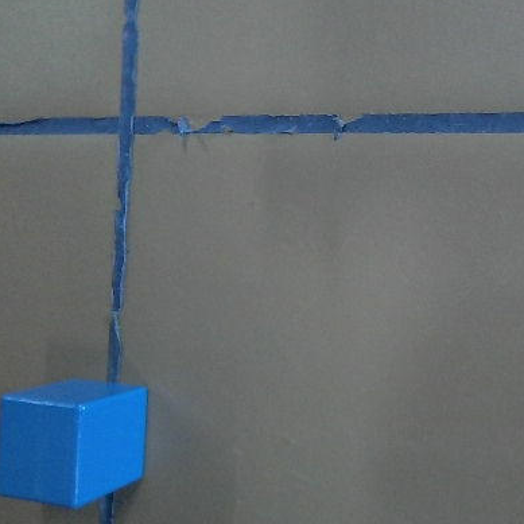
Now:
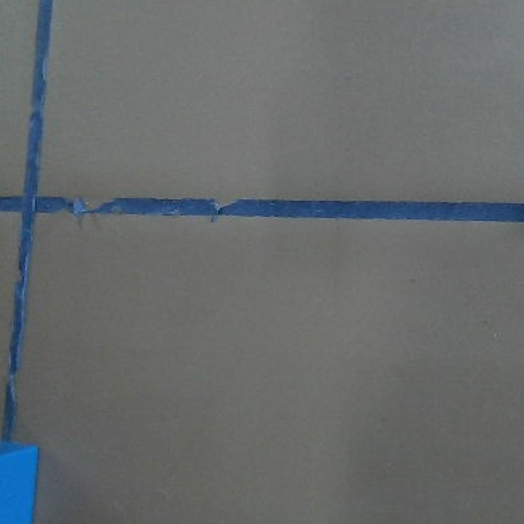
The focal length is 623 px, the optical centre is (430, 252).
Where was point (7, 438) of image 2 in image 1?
[113, 380]
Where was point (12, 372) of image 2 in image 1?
[116, 309]
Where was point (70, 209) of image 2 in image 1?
[174, 129]
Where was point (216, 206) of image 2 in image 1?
[339, 123]
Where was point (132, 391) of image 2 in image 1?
[250, 328]
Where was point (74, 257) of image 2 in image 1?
[180, 183]
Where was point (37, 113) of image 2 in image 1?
[131, 23]
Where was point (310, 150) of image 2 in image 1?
[447, 55]
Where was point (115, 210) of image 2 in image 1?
[223, 130]
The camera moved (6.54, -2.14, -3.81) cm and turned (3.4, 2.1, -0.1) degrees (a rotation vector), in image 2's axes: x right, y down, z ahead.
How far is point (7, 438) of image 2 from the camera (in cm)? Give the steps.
Same point in image 1: (113, 380)
Lens distortion: small
Corrected for the turn = (113, 380) rotated by (-3.4, -2.1, 0.1) degrees = (79, 421)
Parallax in x = 79 - 7 = 72 px
Pixels from centre = 79 - 430 = -351 px
Depth = (focal length * move right - pixels from centre * move ahead) / parallax = (623 * 6.54 - (-351) * (-3.81)) / 72 = (4074.42 - 1337.31) / 72 = 2737.11 / 72 = 38.0 cm
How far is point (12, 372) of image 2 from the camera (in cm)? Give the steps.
Same point in image 1: (116, 309)
Lens distortion: small
Corrected for the turn = (116, 309) rotated by (-3.4, -2.1, 0.1) degrees = (84, 347)
Parallax in x = 84 - 12 = 72 px
Pixels from centre = 84 - 430 = -346 px
Depth = (focal length * move right - pixels from centre * move ahead) / parallax = (623 * 6.54 - (-346) * (-3.81)) / 72 = (4074.42 - 1318.26) / 72 = 2756.16 / 72 = 38.3 cm
